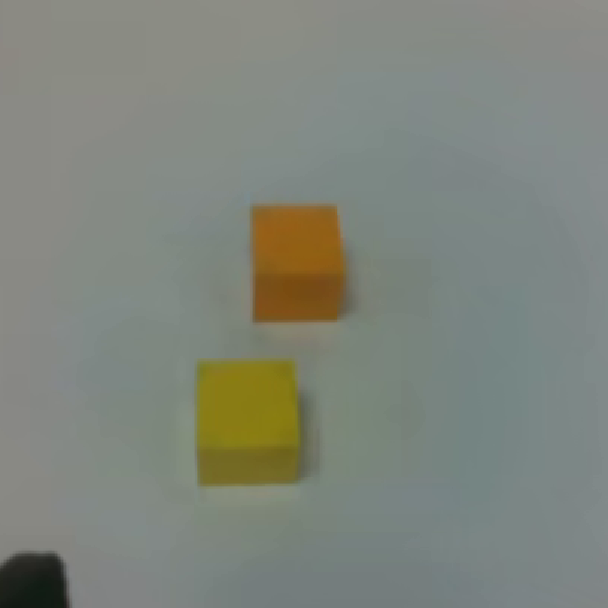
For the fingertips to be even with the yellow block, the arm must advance 22.1 centimeters.
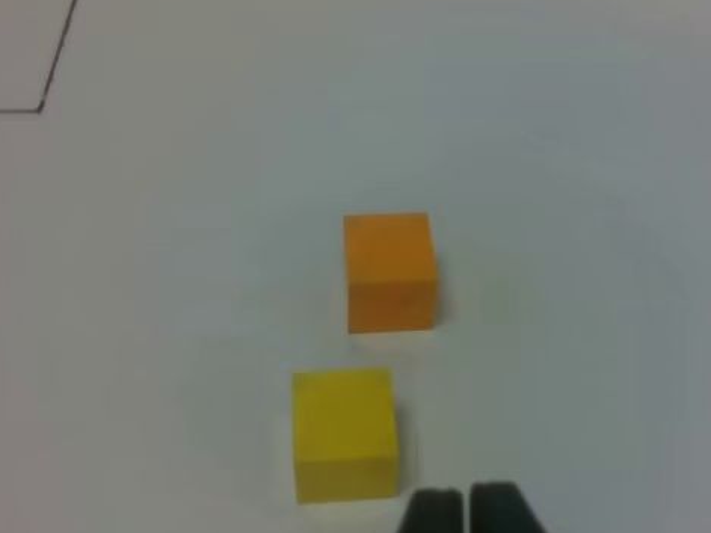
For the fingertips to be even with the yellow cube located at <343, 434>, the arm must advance 21.1 centimeters.
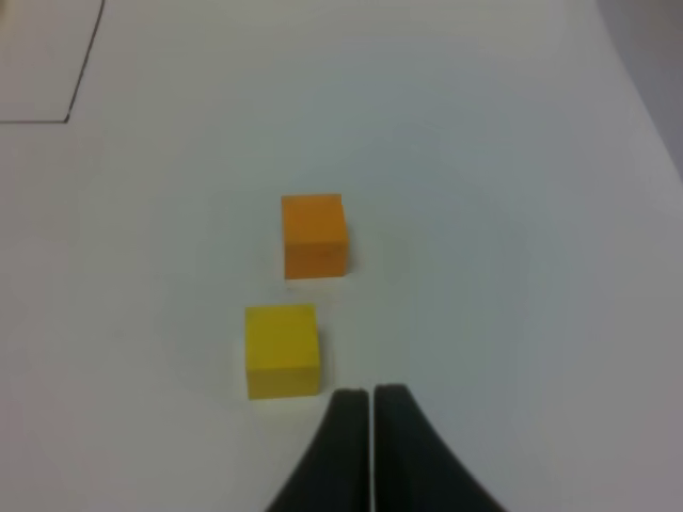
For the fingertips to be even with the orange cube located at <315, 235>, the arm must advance 28.4 centimeters.
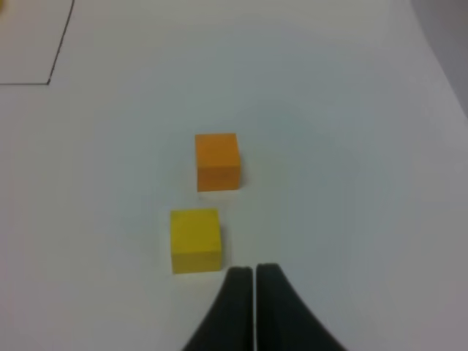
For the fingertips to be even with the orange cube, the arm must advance 28.5 centimeters.
